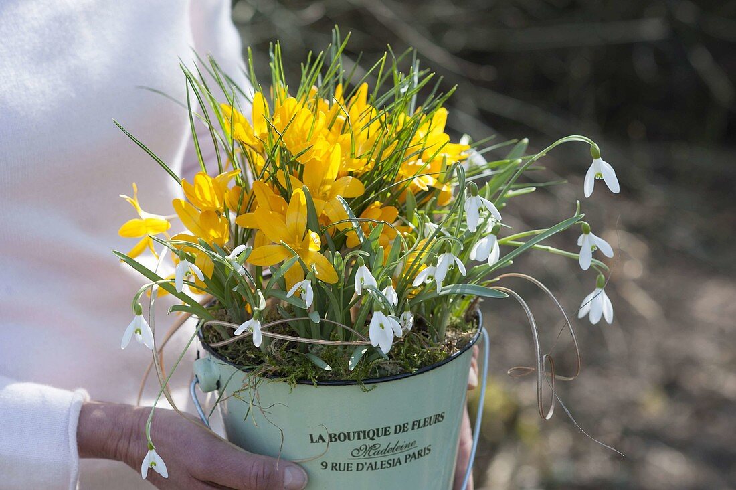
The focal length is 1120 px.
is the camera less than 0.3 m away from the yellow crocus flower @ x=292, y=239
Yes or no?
No.
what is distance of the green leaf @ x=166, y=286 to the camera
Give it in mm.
Estimated at 638 mm.
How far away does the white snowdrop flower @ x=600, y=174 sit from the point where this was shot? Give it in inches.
24.6 in.
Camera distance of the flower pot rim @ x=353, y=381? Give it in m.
Maybe 0.640 m.
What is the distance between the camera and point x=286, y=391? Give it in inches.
I'd estimate 25.5 in.
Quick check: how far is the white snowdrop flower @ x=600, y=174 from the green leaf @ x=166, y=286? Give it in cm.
They're about 25.2 cm apart.
